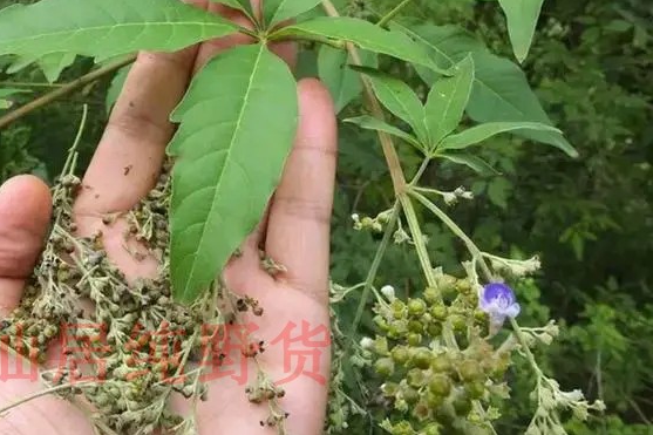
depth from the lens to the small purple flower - 0.320 meters
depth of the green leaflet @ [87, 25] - 0.354 meters
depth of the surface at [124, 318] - 0.390 meters
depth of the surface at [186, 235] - 0.324 meters
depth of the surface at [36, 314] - 0.394 meters
